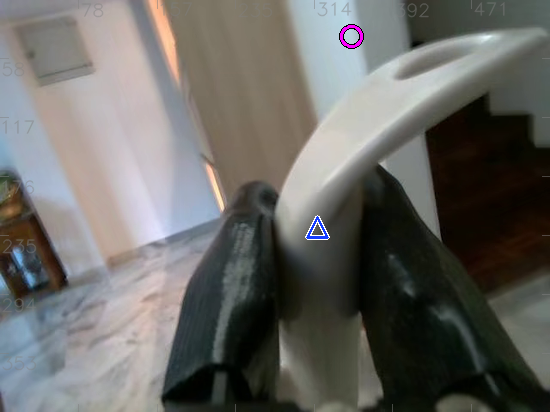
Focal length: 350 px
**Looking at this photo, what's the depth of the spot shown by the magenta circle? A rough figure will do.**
92 cm.

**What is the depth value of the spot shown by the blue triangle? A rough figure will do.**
6 cm.

